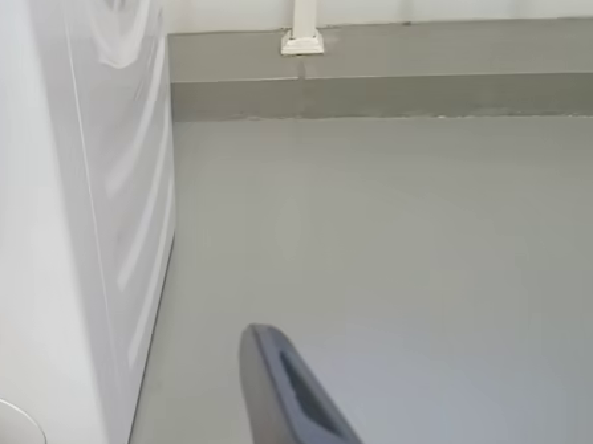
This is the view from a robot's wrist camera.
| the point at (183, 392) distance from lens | 24.1 inches |
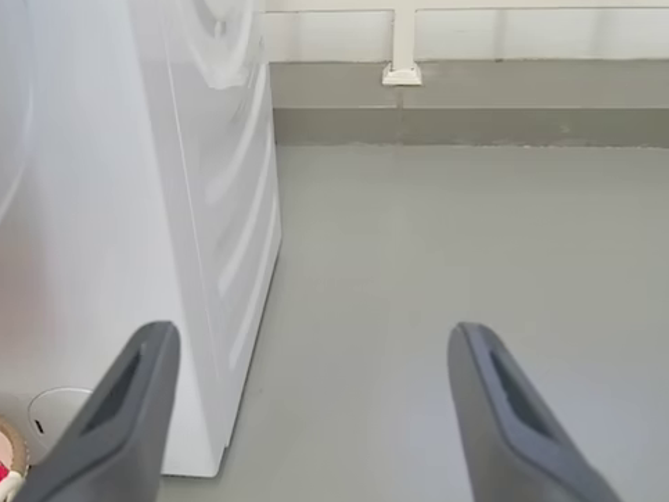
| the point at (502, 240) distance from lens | 35.5 inches |
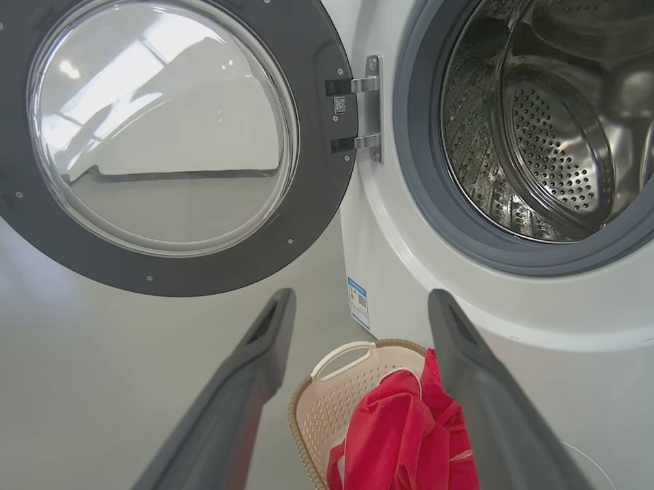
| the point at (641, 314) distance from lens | 9.8 inches |
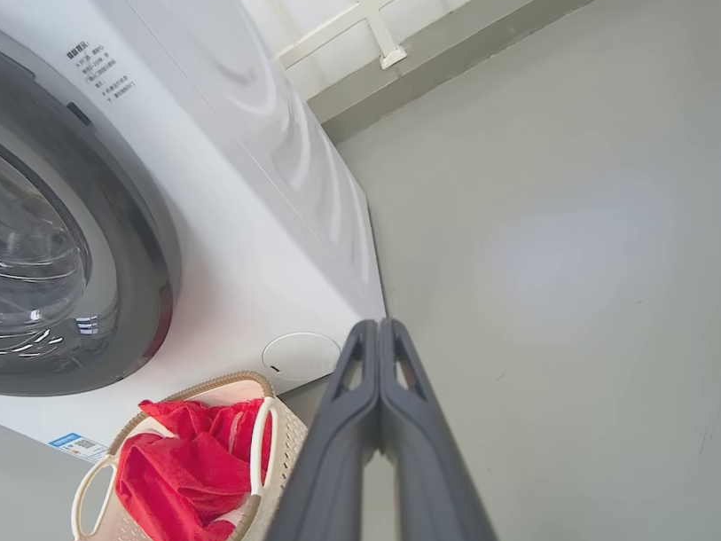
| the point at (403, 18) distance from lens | 41.9 inches |
